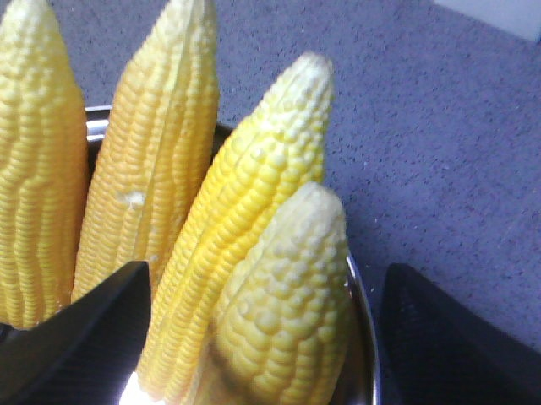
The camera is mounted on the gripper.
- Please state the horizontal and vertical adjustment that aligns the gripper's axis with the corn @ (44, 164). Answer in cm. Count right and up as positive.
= -8.8, 2.1
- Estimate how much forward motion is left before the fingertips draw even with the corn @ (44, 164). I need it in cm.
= 5.8
